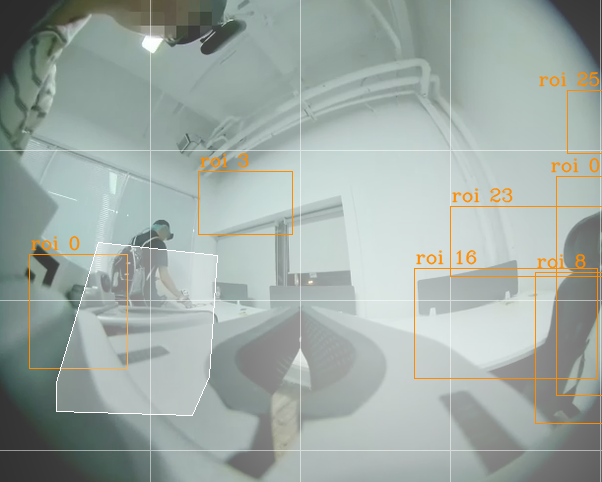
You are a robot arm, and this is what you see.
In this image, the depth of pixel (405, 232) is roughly 967mm.
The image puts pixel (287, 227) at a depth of 1701mm.
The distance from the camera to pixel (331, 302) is 1074mm.
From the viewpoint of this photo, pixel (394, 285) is 953mm away.
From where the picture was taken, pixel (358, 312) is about 1021mm away.
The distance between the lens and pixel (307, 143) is 1550mm.
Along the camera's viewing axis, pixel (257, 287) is 1727mm out.
